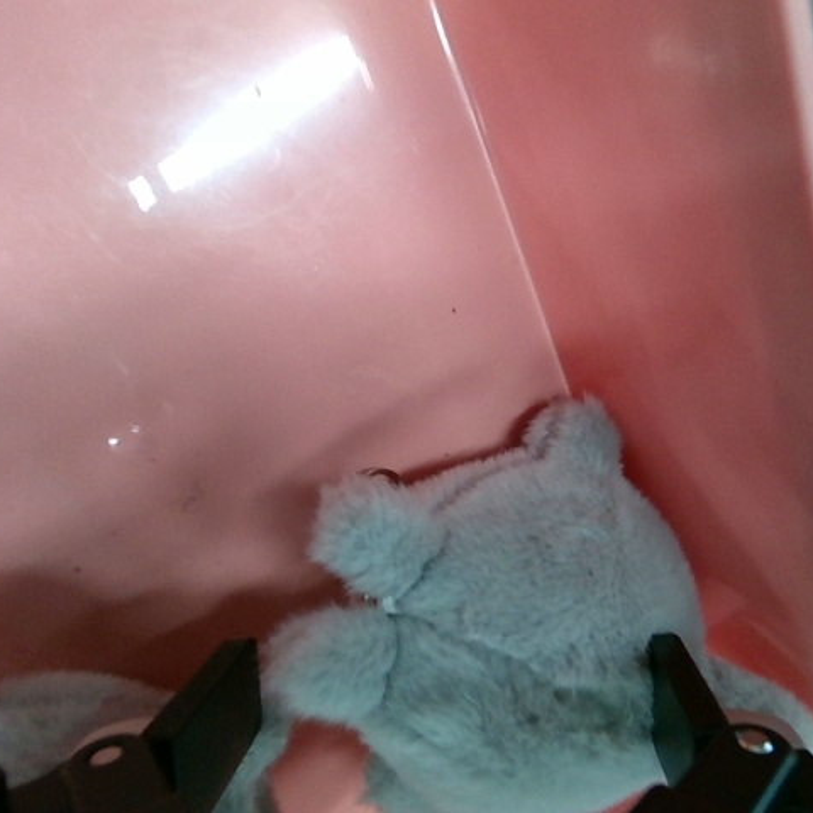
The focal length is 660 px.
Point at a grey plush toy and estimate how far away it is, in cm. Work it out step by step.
Position in the image: (508, 629)
Opposite edges: (264, 726), (687, 564)
Size in pixels = √((687 - 264)² + (726 - 564)²) = 453 px
Actual size ≈ 10.5 cm
Depth = focal length × actual size / size in pixels = 660 × 10.5 / 453 = 15.3 cm
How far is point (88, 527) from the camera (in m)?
0.15
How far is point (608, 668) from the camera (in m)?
0.14
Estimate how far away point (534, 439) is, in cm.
16.9
